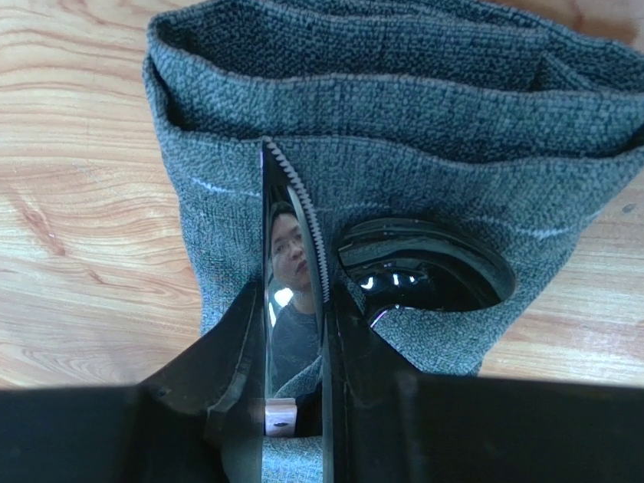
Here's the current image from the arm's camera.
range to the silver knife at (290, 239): 11.5 cm
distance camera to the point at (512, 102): 9.1 cm
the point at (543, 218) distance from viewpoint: 10.3 cm
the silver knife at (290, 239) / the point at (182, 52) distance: 4.6 cm
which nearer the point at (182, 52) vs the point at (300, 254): the point at (182, 52)
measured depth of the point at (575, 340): 14.9 cm
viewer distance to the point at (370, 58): 10.2 cm
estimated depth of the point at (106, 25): 13.0 cm
